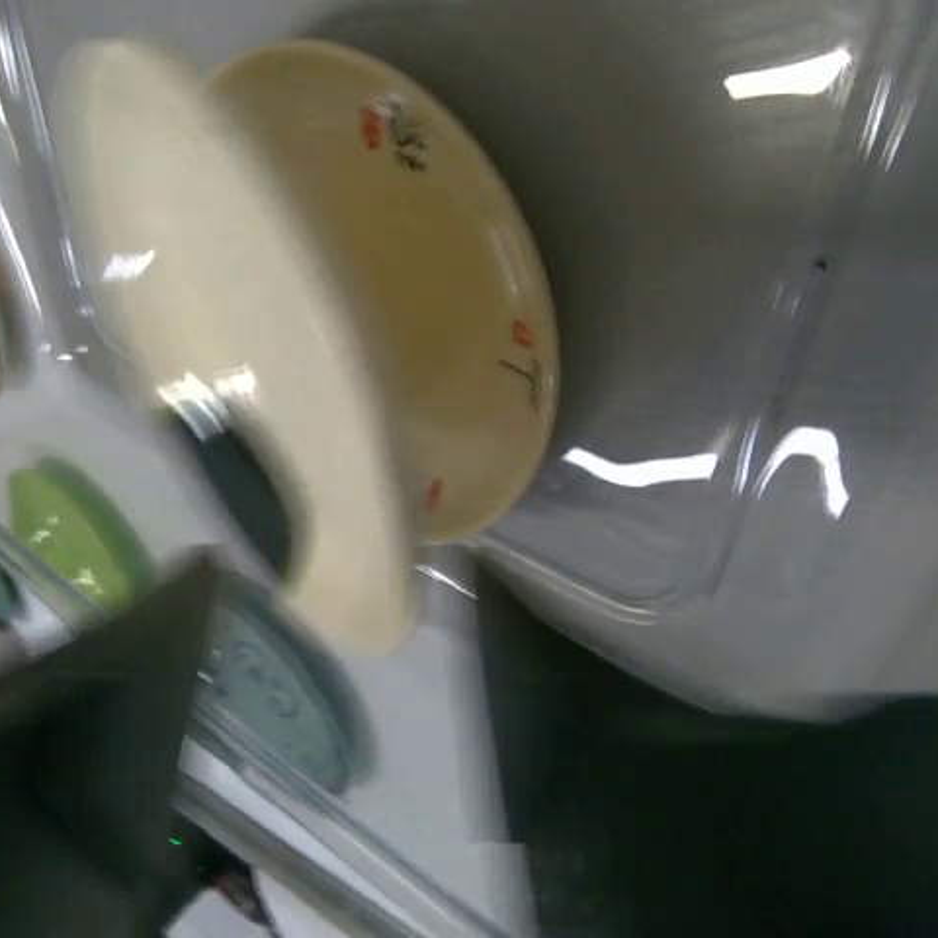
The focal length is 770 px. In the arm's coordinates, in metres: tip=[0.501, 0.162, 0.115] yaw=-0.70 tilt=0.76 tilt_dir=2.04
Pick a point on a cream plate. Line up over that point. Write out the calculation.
Cream plate: at (413, 210)
Spot straight below the gripper: (558, 402)
Offset right in the picture ≈ -0.046 m
Offset up in the picture ≈ 0.042 m
Picture right, in the arm's axes = (cos(yaw), sin(yaw)) = (cos(-0.70), sin(-0.70)) = (0.765, -0.644)
Picture up, in the arm's axes = (-sin(yaw), cos(yaw)) = (0.644, 0.765)
Move = offset right × picture right + offset up × picture up = -0.046 × (0.765, -0.644) + 0.042 × (0.644, 0.765) = (-0.008, 0.062) m
Target = tip + move = (0.501, 0.162) + (-0.008, 0.062) = (0.493, 0.224) m
Length of the move = √((-0.008)² + 0.062²) = 0.063 m
Lined up already (within 0.02 m)? 0.063 ≥ 0.02, so no
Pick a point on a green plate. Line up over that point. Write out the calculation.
Green plate: at (65, 516)
Spot straight below the gripper: (558, 402)
Offset right in the picture ≈ -0.319 m
Offset up in the picture ≈ -0.201 m
Picture right, in the arm's axes = (cos(yaw), sin(yaw)) = (cos(-0.70), sin(-0.70)) = (0.765, -0.644)
Picture up, in the arm's axes = (-sin(yaw), cos(yaw)) = (0.644, 0.765)
Move = offset right × picture right + offset up × picture up = -0.319 × (0.765, -0.644) + (-0.201) × (0.644, 0.765) = (-0.373, 0.052) m
Target = tip + move = (0.501, 0.162) + (-0.373, 0.052) = (0.128, 0.214) m
Length of the move = √((-0.373)² + 0.052²) = 0.377 m
Lined up already (within 0.02 m)? 0.377 ≥ 0.02, so no
